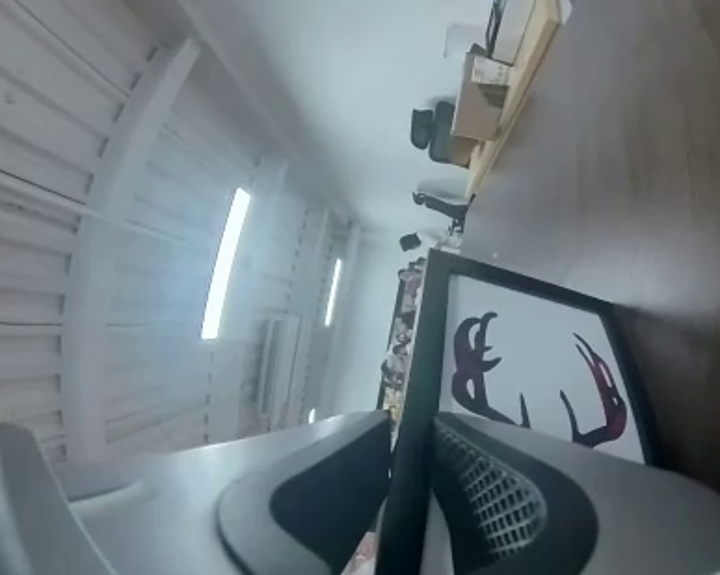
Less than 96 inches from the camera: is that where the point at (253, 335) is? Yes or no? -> no
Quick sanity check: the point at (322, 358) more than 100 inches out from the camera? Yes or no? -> yes
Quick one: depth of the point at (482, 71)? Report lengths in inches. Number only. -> 20.6
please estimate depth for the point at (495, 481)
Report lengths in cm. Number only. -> 6.8
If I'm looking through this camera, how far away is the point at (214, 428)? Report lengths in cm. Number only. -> 260.4
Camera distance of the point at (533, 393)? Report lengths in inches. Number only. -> 4.4
